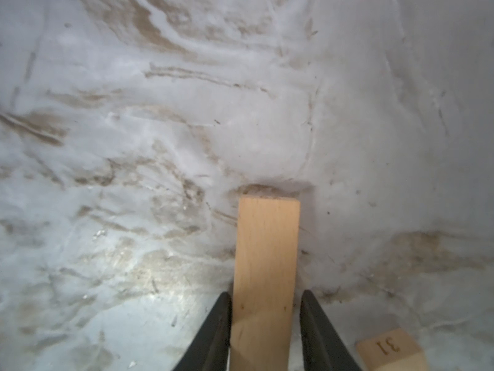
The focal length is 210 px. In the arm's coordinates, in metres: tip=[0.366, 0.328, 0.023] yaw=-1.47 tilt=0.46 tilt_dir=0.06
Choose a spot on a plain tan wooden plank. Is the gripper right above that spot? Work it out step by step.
Plain tan wooden plank: at (267, 243)
Going straight down, the gripper lands at: (263, 304)
Error right in the picture: about 0.001 m
Error up in the picture: about 0.029 m
Picture right, in the arm's axes = (cos(yaw), sin(yaw)) = (cos(-1.47), sin(-1.47)) = (0.101, -0.995)
Picture up, in the arm's axes = (-sin(yaw), cos(yaw)) = (0.995, 0.101)
Move = error right * picture right + error up * picture up = 0.001 * (0.101, -0.995) + 0.029 * (0.995, 0.101) = (0.029, 0.002) m
New position = tip + move = (0.366, 0.328) + (0.029, 0.002) = (0.395, 0.330) m
Distance to move = sqrt(0.029^2 + 0.002^2) = 0.029 m
Lined up (within 0.02 m)? 0.029 >= 0.02, so no
